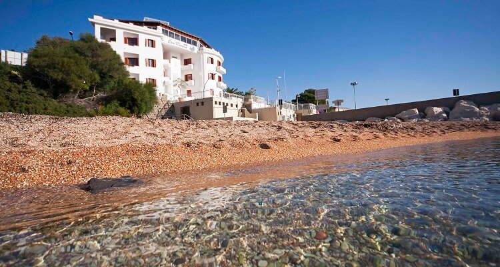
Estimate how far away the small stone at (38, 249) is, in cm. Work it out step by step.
Edge pixels: (26, 249), (47, 249)
Actual size ≈ 23.6 cm
Size in the image = 47 − 26 = 21 px
Focal length ≈ 250 px
Distance from the camera = focal length × actual size / size in the image = 250 × 23.6 / 21 = 281.0 cm
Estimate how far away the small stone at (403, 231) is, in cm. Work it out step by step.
Edge pixels: (392, 229), (413, 234)
Actual size ≈ 24.8 cm
Size in the image = √((413 − 392)² + (234 − 229)²) = 22 px
Distance from the camera = focal length × actual size / size in the image = 250 × 24.8 / 22 = 281.8 cm
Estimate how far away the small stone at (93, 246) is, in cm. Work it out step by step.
Edge pixels: (86, 245), (100, 245)
Actual size ≈ 16.3 cm
Size in the image = 100 − 86 = 14 px
Distance from the camera = focal length × actual size / size in the image = 250 × 16.3 / 14 = 291.1 cm
